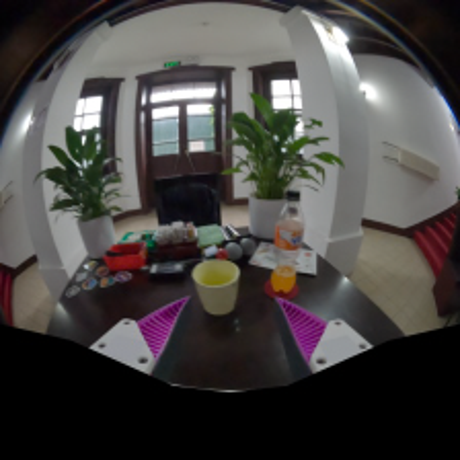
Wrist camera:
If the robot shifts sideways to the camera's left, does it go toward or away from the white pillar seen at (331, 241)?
away from

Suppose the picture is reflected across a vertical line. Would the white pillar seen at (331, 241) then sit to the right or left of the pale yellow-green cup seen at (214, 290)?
left

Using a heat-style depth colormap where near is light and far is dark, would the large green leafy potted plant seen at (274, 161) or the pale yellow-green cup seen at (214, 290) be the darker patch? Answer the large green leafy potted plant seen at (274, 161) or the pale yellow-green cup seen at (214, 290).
the large green leafy potted plant

